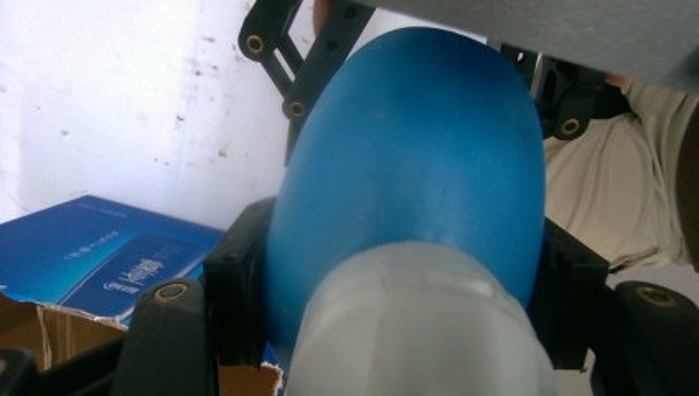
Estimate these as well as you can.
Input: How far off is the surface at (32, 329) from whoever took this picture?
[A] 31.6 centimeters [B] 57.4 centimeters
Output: A
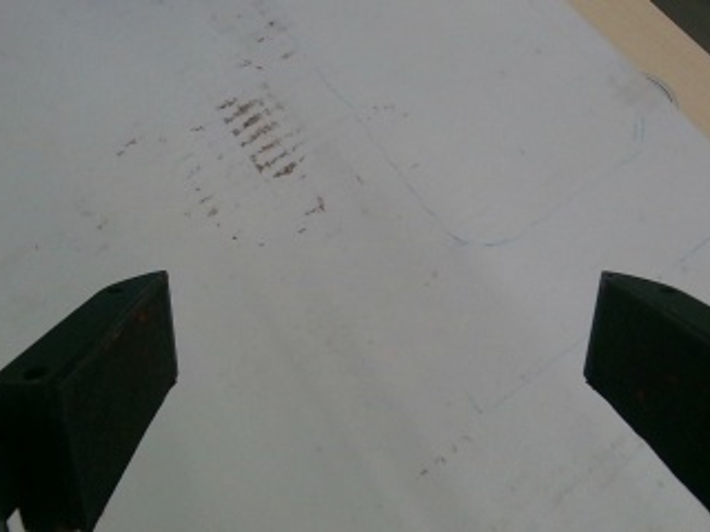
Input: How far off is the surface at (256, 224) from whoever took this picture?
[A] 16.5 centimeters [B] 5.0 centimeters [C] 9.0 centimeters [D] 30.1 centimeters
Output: D
